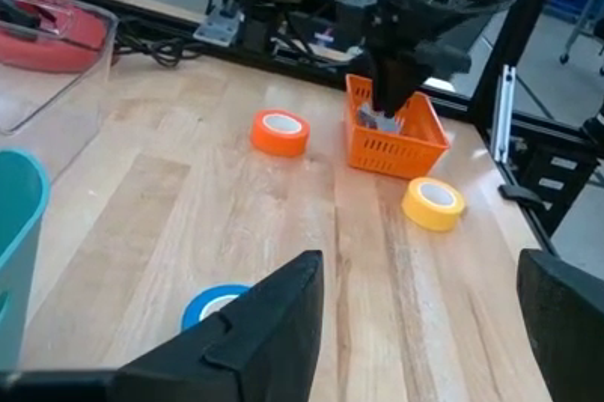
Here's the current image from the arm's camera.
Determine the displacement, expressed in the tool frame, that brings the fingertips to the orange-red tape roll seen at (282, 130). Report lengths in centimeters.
Left by 10.9 cm, then down by 7.1 cm, then forward by 40.6 cm
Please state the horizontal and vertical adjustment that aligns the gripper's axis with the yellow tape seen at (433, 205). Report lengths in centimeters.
Right by 4.6 cm, then down by 13.2 cm
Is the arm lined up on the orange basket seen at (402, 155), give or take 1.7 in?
No
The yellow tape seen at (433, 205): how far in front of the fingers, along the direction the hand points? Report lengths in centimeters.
34.8 cm
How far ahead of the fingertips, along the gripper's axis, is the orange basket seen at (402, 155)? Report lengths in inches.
16.3 in
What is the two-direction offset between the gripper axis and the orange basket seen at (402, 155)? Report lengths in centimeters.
Right by 1.9 cm, then down by 10.1 cm
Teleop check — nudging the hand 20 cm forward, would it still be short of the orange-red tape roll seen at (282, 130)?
Yes
